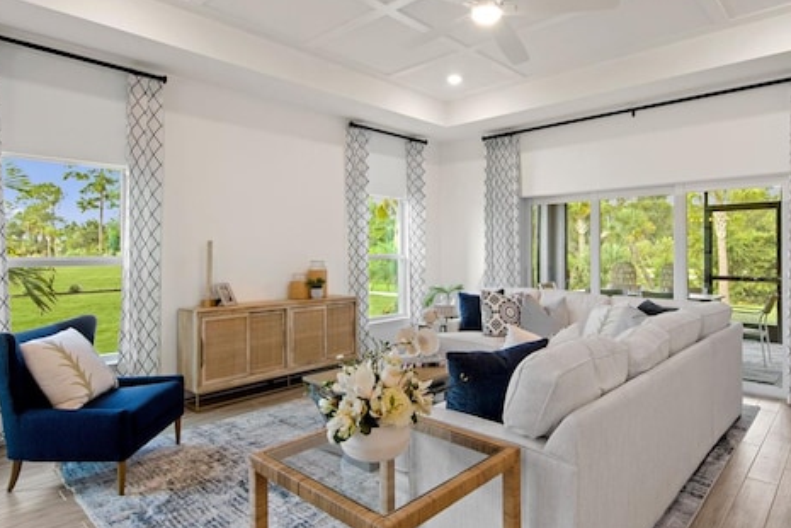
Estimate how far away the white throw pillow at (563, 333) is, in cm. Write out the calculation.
Endpoints: (549, 340), (581, 328)
Physical size ≈ 22.8 cm
Size in pixels = √((581 - 549)² + (340 - 328)²) = 34 px
Focal length ≈ 510 px
Depth = focal length × physical size / size in pixels = 510 × 22.8 / 34 = 342.0 cm
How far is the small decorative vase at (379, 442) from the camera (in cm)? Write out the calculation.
Endpoints: (341, 448), (411, 432)
Physical size ≈ 24.1 cm
Size in pixels = √((411 - 341)² + (448 - 432)²) = 72 px
Depth = focal length × physical size / size in pixels = 510 × 24.1 / 72 = 170.7 cm
